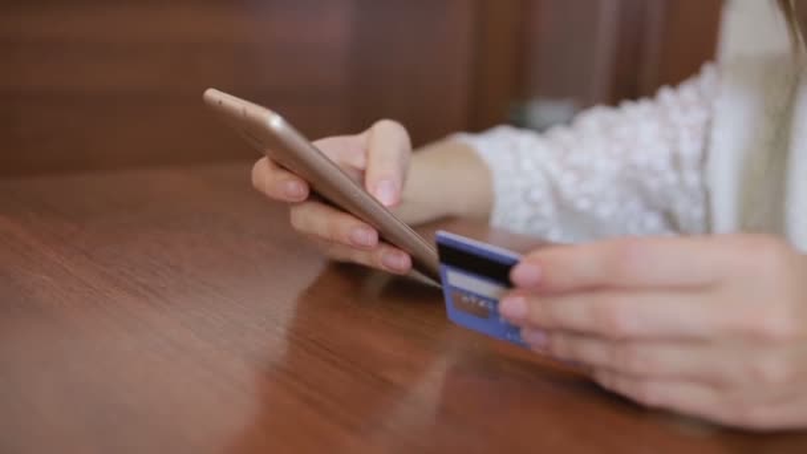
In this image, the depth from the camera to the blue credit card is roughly six hundred eleven millimetres.
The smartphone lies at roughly six hundred seventy-two millimetres from the camera.
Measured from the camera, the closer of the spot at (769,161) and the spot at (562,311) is the spot at (562,311).
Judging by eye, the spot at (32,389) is five hundred eighty-nine millimetres from the camera.
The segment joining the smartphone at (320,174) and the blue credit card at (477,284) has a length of one hundred nineteen millimetres.
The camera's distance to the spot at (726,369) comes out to five hundred sixty millimetres.
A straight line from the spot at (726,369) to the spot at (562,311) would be eighty millimetres long.
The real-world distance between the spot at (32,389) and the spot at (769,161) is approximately six hundred six millimetres.
